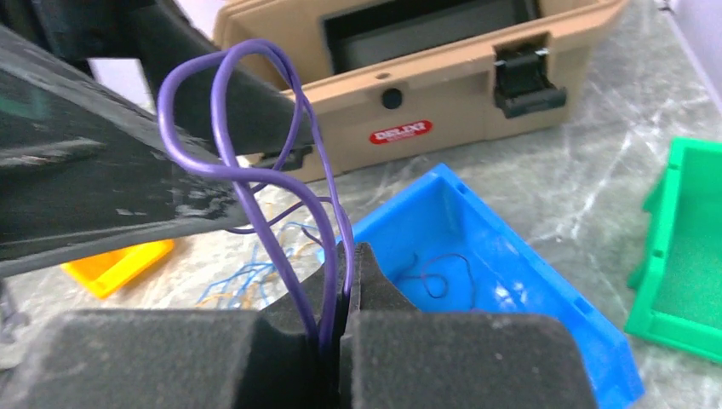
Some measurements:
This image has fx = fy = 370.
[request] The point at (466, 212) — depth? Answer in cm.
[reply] 35.5 centimetres
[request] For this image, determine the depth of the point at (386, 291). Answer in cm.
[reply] 9.0 centimetres
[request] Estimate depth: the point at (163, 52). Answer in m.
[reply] 0.165 metres
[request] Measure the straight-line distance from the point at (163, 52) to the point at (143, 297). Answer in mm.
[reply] 475 millimetres
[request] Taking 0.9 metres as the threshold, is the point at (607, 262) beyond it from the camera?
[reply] no
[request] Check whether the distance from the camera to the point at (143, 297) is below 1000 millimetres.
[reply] yes
